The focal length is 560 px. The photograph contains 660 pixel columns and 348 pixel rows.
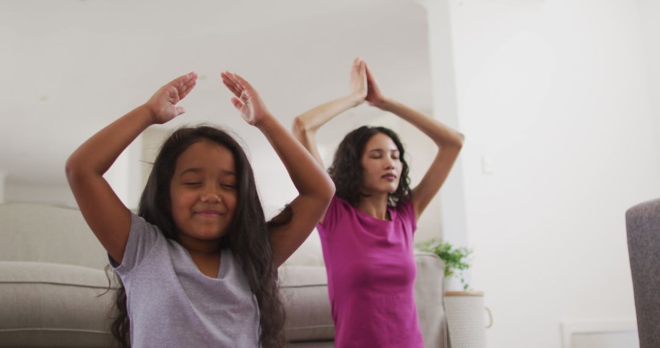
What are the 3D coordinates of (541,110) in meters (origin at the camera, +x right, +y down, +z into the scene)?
(1.30, -0.39, 3.43)

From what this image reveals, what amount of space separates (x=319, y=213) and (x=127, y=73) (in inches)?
174

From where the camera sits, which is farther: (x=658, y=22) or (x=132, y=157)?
(x=132, y=157)

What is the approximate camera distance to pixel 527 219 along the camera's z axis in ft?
10.5

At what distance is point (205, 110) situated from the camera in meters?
6.00

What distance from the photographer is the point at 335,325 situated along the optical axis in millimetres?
1384

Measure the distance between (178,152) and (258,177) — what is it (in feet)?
18.1

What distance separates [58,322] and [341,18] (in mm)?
3094

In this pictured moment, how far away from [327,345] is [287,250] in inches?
32.3

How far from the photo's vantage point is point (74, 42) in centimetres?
436

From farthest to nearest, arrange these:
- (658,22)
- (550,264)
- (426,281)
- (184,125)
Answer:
(658,22) → (550,264) → (426,281) → (184,125)

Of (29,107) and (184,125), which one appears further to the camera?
(29,107)

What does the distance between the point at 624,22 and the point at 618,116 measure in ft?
2.46

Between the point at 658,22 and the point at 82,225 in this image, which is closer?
the point at 82,225

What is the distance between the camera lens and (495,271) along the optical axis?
3.06m

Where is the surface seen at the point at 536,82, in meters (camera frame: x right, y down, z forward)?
(1.29, -0.57, 3.47)

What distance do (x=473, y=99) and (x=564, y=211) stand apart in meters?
0.86

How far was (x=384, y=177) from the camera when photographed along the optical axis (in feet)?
4.88

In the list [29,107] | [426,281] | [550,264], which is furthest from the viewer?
[29,107]

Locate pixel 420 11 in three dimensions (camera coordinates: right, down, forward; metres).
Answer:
(0.63, -1.15, 3.92)

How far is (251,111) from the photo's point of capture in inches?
39.9

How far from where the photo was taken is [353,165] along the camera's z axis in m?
1.55

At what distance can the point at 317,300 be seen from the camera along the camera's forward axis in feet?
5.82
